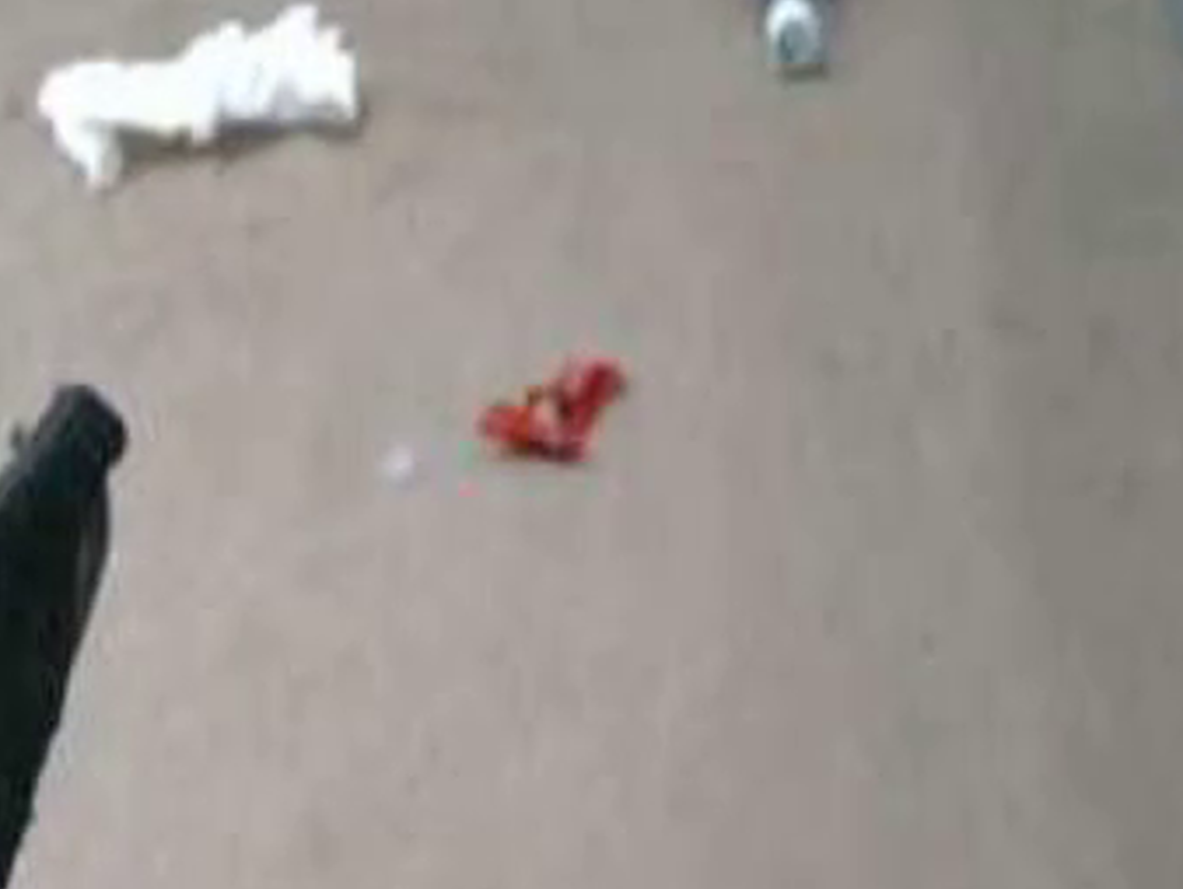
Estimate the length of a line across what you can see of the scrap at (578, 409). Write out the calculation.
Physical span: about 7.1 cm
Edges: (497, 454), (626, 383)
Apparent span = sqrt((626 - 497)^2 + (454 - 383)^2) = 147 px
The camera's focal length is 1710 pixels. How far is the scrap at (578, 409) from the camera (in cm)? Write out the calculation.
Distance from the camera = focal length * physical span / apparent span = 1710 * 7.1 / 147 = 82.6 cm
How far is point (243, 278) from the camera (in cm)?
93.8
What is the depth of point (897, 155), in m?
1.002
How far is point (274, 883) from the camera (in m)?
0.641
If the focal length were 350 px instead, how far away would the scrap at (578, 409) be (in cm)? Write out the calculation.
Distance from the camera = focal length * physical span / apparent span = 350 * 7.1 / 147 = 16.9 cm
